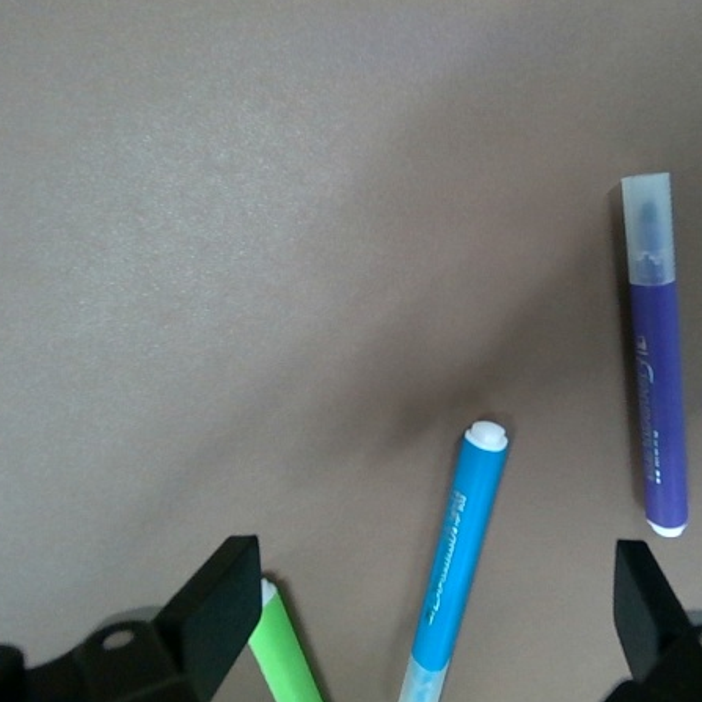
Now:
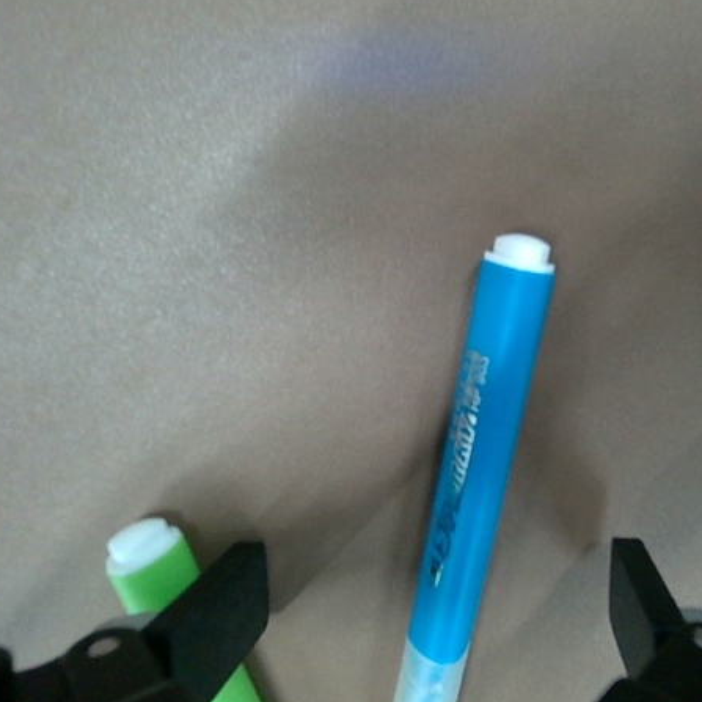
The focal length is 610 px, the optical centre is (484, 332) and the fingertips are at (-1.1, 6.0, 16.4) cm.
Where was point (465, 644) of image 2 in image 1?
[447, 659]
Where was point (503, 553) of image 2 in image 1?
[472, 602]
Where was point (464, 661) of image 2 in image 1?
[445, 669]
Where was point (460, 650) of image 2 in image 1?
[444, 663]
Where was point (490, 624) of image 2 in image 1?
[461, 642]
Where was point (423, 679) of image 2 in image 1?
[419, 679]
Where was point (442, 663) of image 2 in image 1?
[432, 671]
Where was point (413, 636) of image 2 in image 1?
[414, 653]
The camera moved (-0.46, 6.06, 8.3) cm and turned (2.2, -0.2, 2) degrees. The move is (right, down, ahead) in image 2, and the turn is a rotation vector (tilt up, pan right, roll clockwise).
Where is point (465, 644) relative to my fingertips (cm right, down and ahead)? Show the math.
In image 1: (447, 659)
Lens distortion: small
With the camera's turn undone = (447, 659) rotated by (-2.2, 0.2, -2) degrees = (460, 691)
Parallax in y = 691 - 644 = 47 px
Pixels from centre = 691 - 332 = 359 px
Depth = (focal length * move down - pixels from centre * move ahead) / parallax = (610 * 6.06 - 359 * 8.3) / 47 = (3696.6 - 2979.7) / 47 = 716.9 / 47 = 15.3 cm
Right of the camera = (x - centre x) * depth / focal length = (465 - 484) * 15.3 / 610 = -0.5 cm
Down from the camera = (y - centre y) * depth / focal length = (644 - 332) * 15.3 / 610 = 7.8 cm
From the fingertips = (right, down, depth) - fingertips = (-0.5, 7.8, 15.3) - (-1.1, 6.0, 16.4) = (0.6, 1.8, -1.1) cm
Between the fingers? no
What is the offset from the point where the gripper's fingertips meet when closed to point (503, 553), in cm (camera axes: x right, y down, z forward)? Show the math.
In image 1: (472, 602)
Lens distortion: small
With the camera's turn undone = (472, 602) rotated by (-2.2, 0.2, -2) degrees = (484, 631)
Parallax in y = 631 - 553 = 78 px
Pixels from centre = 631 - 332 = 299 px
Depth = (focal length * move down - pixels from centre * move ahead) / parallax = (610 * 6.06 - 299 * 8.3) / 78 = (3696.6 - 2481.7) / 78 = 1214.9 / 78 = 15.6 cm
Right of the camera = (x - centre x) * depth / focal length = (503 - 484) * 15.6 / 610 = 0.5 cm
Down from the camera = (y - centre y) * depth / focal length = (553 - 332) * 15.6 / 610 = 5.7 cm
From the fingertips = (right, down, depth) - fingertips = (0.5, 5.7, 15.6) - (-1.1, 6.0, 16.4) = (1.6, -0.3, -0.8) cm
Between the fingers? yes
